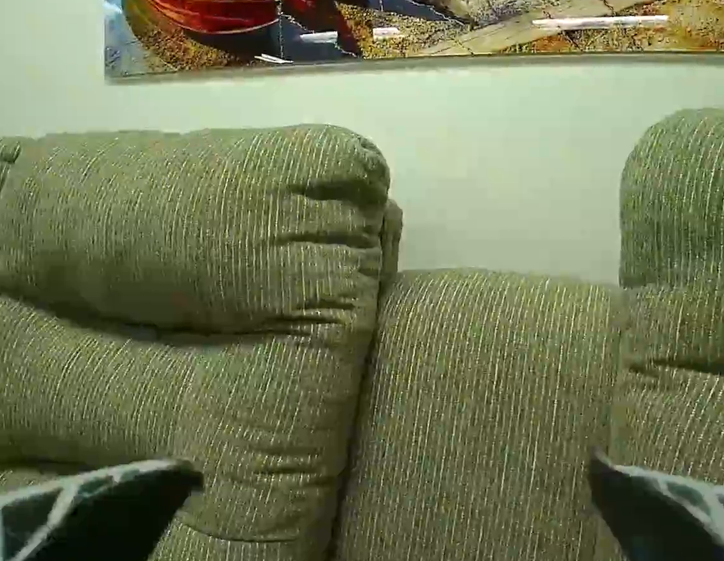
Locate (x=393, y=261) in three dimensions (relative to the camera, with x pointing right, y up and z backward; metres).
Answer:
(0.044, 0.029, -0.889)

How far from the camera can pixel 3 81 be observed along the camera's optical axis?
1425 millimetres

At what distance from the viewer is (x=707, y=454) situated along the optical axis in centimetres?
48.9

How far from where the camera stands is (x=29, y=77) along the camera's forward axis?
138.7 cm

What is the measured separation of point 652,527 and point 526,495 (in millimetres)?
615

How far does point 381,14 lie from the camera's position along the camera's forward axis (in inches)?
40.47

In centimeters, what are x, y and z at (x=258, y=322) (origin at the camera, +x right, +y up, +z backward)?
(-11.8, -4.5, -70.2)

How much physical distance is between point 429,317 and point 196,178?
12.64 inches

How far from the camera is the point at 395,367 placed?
737 millimetres

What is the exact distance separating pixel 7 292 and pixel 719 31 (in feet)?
3.521

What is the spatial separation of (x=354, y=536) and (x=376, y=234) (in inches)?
14.48

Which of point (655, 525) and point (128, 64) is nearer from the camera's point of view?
point (655, 525)

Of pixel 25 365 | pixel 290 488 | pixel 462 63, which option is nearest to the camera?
pixel 290 488

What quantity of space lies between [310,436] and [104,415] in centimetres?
26.2

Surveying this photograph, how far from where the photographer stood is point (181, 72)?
1208 mm

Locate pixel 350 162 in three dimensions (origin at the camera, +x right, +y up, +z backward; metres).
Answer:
(-0.015, 0.141, -0.739)

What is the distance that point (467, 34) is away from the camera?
3.199 feet

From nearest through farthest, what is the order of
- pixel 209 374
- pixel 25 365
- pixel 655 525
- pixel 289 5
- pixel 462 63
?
pixel 655 525 < pixel 209 374 < pixel 25 365 < pixel 462 63 < pixel 289 5

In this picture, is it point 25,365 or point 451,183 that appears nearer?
point 25,365

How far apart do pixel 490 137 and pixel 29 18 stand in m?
1.097

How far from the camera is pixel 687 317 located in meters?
0.532

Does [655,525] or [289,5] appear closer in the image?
[655,525]

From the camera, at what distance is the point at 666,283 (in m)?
0.563
